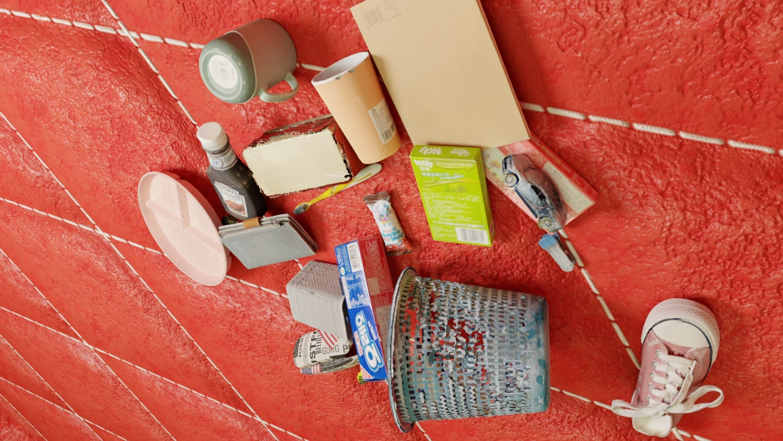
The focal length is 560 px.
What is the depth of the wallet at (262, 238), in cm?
90.4
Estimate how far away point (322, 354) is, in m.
0.997
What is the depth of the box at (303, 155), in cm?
78.2
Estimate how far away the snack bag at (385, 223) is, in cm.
81.6
